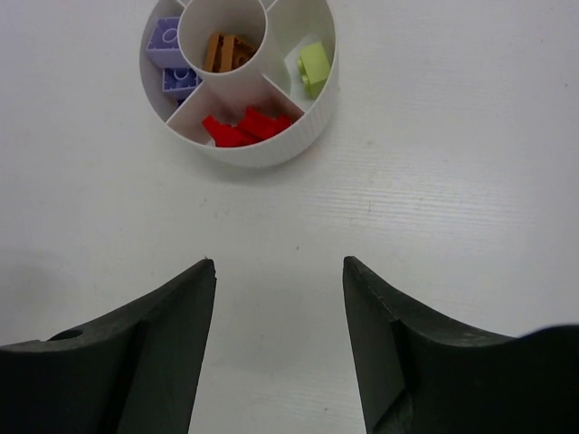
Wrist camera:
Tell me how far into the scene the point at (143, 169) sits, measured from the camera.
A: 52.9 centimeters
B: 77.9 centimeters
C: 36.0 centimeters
C
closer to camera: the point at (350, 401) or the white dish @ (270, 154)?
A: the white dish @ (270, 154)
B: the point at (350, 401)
A
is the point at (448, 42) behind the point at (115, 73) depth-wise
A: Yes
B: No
B
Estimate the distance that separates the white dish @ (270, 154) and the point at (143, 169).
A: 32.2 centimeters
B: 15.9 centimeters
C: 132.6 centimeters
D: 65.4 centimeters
B
